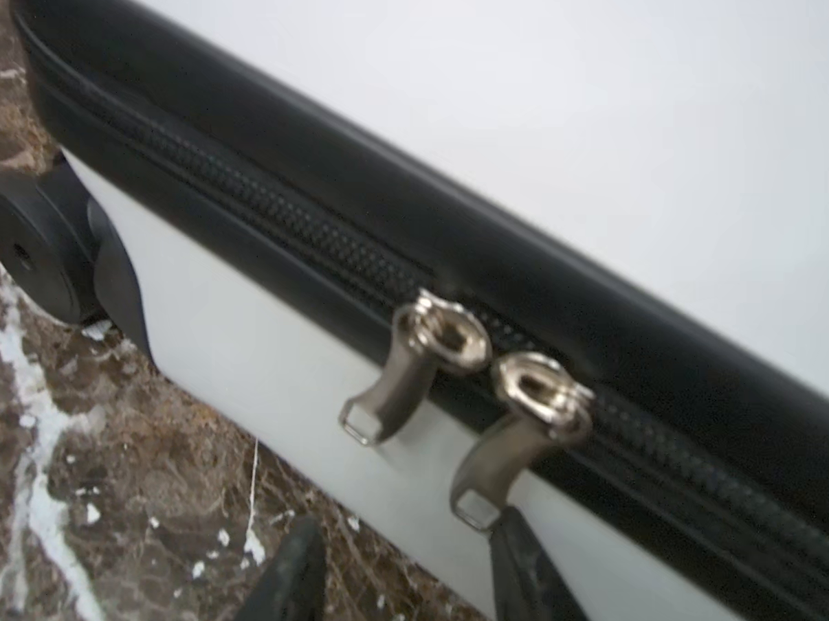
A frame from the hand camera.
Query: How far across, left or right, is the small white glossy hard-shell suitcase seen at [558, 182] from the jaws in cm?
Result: right: 1.9
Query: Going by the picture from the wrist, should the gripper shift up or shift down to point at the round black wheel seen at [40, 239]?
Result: up
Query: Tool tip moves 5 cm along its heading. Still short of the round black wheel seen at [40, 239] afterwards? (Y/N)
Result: Y
